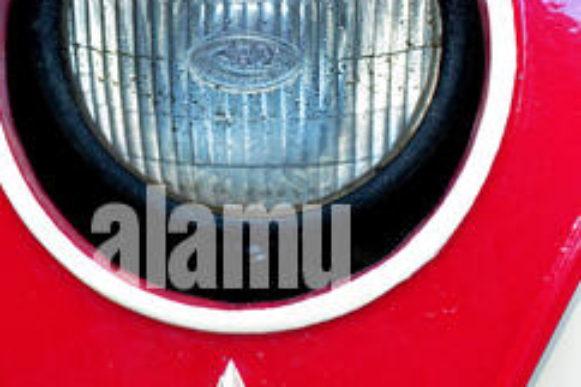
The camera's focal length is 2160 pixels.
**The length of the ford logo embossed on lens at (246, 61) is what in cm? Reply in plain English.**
Lengthwise, the ford logo embossed on lens at (246, 61) comes in at around 4.4 centimeters.

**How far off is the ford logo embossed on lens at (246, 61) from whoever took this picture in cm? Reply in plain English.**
The ford logo embossed on lens at (246, 61) appears at a camera distance of 86.6 centimeters.

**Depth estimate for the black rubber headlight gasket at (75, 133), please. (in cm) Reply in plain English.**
From the lens, the black rubber headlight gasket at (75, 133) is about 88.6 centimeters away.

